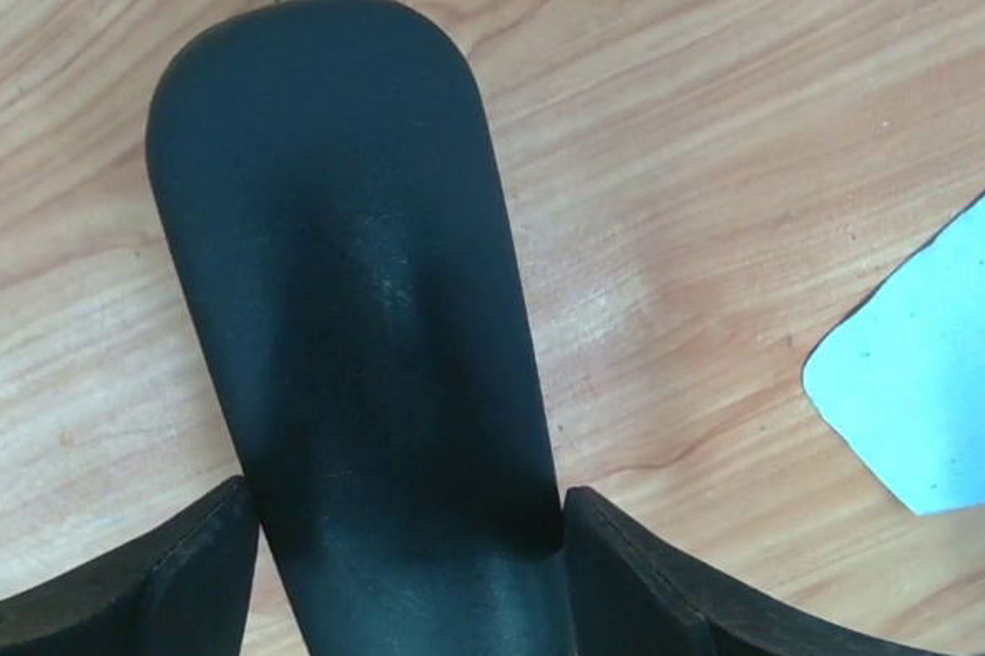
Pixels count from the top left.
<question>In this image, how far are the gripper's fingertips from the small light blue cloth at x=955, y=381, in inches? Number only.</question>
<answer>5.9</answer>
